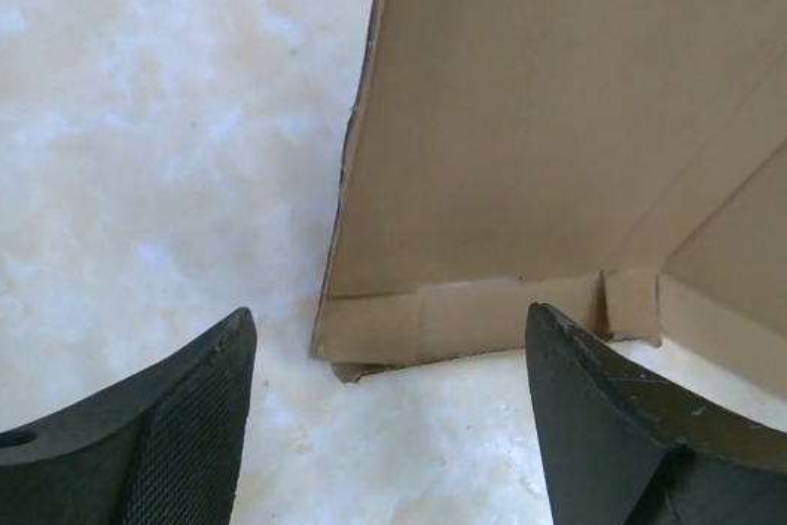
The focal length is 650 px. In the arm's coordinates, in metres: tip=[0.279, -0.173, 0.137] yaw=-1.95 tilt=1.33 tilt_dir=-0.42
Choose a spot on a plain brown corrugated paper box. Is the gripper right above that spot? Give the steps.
Plain brown corrugated paper box: pixel (679, 143)
Where the gripper would land: (343, 416)
Error right in the picture ≈ 0.104 m
Error up in the picture ≈ 0.079 m
Picture right, in the arm's axes = (cos(yaw), sin(yaw)) = (cos(-1.95), sin(-1.95)) = (-0.370, -0.929)
Picture up, in the arm's axes = (-sin(yaw), cos(yaw)) = (0.929, -0.370)
Move = error right * picture right + error up * picture up = 0.104 * (-0.370, -0.929) + 0.079 * (0.929, -0.370) = (0.035, -0.126) m
Goal = tip + move = (0.279, -0.173) + (0.035, -0.126) = (0.314, -0.299) m
Length of the move = sqrt(0.035^2 + (-0.126)^2) = 0.131 m
Lined up (within 0.02 m)? 0.131 >= 0.02, so no
